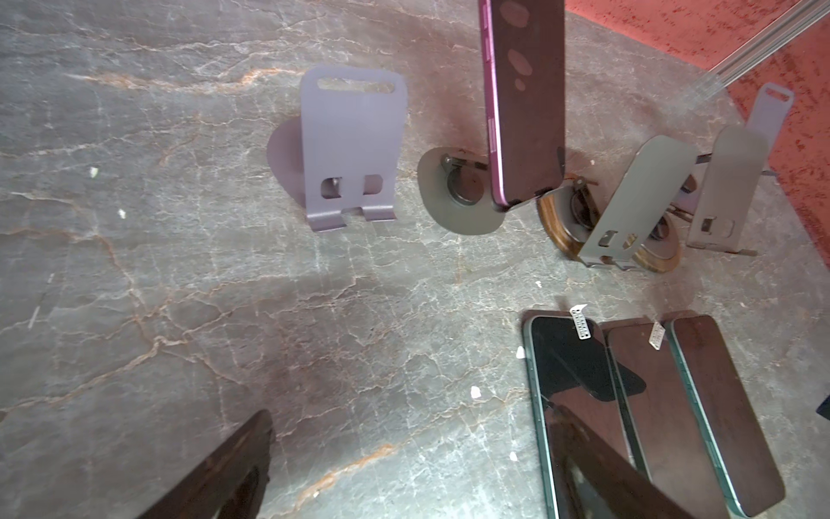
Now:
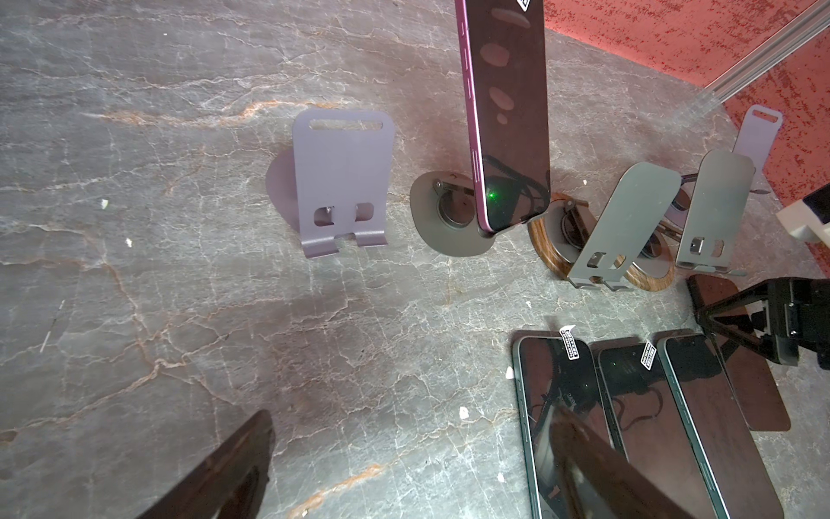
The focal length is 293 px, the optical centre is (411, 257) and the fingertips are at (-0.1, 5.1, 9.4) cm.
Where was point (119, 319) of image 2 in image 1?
[114, 294]
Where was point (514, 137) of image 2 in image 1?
[531, 105]
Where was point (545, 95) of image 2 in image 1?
[563, 62]
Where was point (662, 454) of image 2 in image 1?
[672, 431]
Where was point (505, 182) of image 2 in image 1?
[521, 152]
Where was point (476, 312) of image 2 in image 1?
[486, 292]
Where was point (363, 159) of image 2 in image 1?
[373, 126]
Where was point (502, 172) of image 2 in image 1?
[518, 142]
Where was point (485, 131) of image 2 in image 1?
[502, 97]
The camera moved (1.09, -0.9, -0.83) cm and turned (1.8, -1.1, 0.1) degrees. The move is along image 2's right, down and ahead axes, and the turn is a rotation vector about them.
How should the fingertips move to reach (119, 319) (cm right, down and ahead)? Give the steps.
Match in image 1: (114, 294)
Lens distortion: small, but non-square pixels can throw off triangulation
Depth ≈ 16.0 cm
Right of the camera ≈ -16.0 cm
Down from the camera ≈ 3.2 cm
Offset = (right, down, depth) - fingertips = (-16.0, 3.2, 16.0) - (-0.1, 5.1, 9.4) = (-15.9, -1.9, 6.6) cm
Between the fingers? no
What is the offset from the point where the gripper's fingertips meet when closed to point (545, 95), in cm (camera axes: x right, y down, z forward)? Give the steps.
Match in image 1: (563, 62)
Lens distortion: small
With the camera's turn undone = (563, 62) rotated by (-1.8, 1.1, -0.1) degrees = (567, 73)
Disparity in x = 567 - 545 = 22 px
Pixels from centre = 567 - 411 = 156 px
Depth = (focal length × move right - pixels from centre × move ahead) / disparity = (293 × 1.09 - 156 × (-0.83)) / 22 = (319.37 - (-129.48)) / 22 = 448.85 / 22 = 20.4 cm
Right of the camera ≈ 9.4 cm
Down from the camera ≈ -10.6 cm
Offset = (right, down, depth) - fingertips = (9.4, -10.6, 20.4) - (-0.1, 5.1, 9.4) = (9.5, -15.7, 11.0) cm
Between the fingers? no
